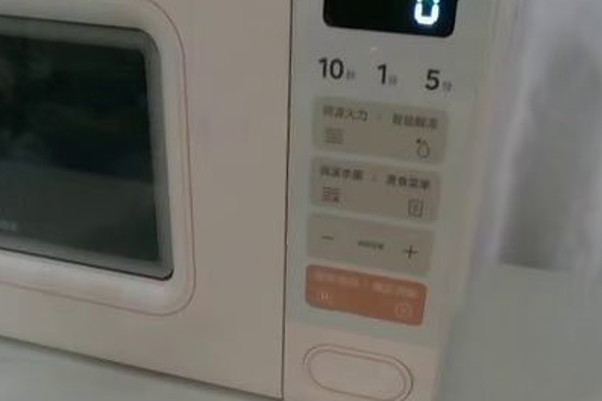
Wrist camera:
How long is the button located at 346,371, measured along its longest visible side? No need to be exact. Reply in plain English. I'd put the button located at 346,371 at 6 centimeters.
What's the camera's distance to the button located at 346,371? No need to be exact. Reply in plain English. About 31 centimeters from the camera.
